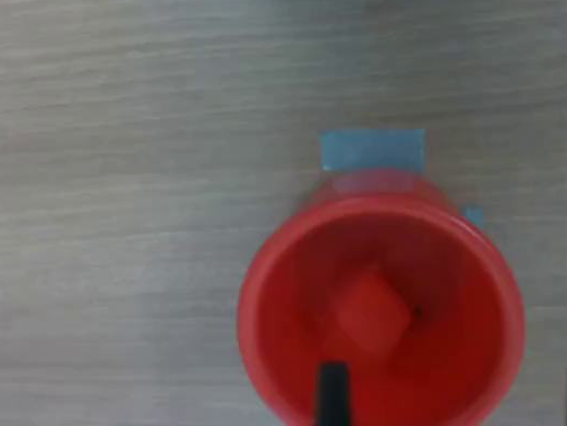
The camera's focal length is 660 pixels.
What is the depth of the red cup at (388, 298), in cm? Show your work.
Actual size ~ 9.0 cm
Edge pixels: (240, 298), (520, 298)
Apparent size = 520 - 240 = 280 px
Distance from the camera = focal length * actual size / apparent size = 660 * 9.0 / 280 = 21.2 cm
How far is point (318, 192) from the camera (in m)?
0.267
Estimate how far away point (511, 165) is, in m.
0.281
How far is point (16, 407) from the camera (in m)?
0.327
